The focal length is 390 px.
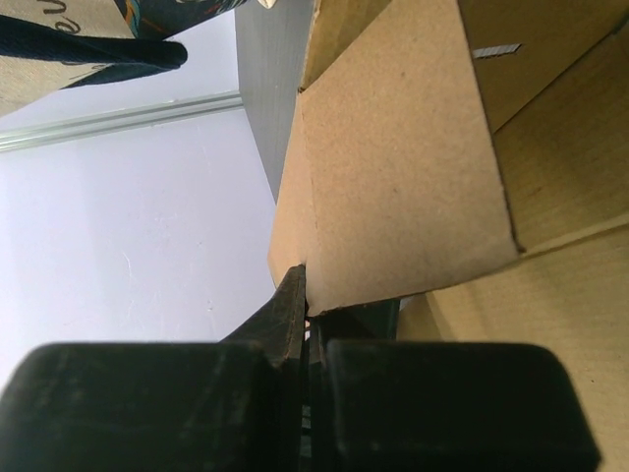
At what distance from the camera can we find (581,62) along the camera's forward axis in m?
0.11

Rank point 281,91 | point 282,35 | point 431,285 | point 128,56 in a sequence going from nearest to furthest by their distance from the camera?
point 431,285
point 128,56
point 282,35
point 281,91

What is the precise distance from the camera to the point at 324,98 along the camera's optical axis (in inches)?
3.37

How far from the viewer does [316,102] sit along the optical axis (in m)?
0.09

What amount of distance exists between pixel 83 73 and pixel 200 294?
53.3cm

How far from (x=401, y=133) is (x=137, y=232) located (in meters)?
0.75

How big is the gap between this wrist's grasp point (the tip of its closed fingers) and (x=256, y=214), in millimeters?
633

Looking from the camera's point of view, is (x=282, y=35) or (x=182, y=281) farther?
(x=182, y=281)

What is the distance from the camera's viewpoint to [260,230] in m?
0.76

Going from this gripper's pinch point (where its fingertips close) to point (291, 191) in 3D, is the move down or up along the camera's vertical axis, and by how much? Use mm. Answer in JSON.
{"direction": "up", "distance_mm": 31}

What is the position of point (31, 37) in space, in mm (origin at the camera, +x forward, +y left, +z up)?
(165, 123, 85)

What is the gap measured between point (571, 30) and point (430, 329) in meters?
0.18

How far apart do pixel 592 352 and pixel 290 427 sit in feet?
0.42

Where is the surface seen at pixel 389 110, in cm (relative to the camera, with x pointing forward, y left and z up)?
(6.9, -1.3, 2.2)

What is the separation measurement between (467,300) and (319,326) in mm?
138

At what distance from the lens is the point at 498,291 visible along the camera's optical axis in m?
0.18

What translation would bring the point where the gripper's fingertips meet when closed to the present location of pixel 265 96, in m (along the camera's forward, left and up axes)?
(0.412, 0.071, 0.221)

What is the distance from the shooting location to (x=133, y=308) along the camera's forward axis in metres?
0.68

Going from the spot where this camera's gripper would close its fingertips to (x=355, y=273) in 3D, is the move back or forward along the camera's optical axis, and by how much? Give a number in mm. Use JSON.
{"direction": "back", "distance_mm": 69}

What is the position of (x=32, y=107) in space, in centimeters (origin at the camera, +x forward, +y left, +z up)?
(69.1, 51.4, 23.2)

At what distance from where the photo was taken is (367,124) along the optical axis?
75 mm

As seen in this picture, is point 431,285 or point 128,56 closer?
point 431,285

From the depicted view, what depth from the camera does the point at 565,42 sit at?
106 millimetres

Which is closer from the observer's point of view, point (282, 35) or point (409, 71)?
point (409, 71)

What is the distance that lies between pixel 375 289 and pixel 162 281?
0.70 metres

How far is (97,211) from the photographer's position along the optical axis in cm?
72.7

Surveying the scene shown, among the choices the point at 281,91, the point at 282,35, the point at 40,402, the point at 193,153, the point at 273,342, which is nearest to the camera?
the point at 40,402
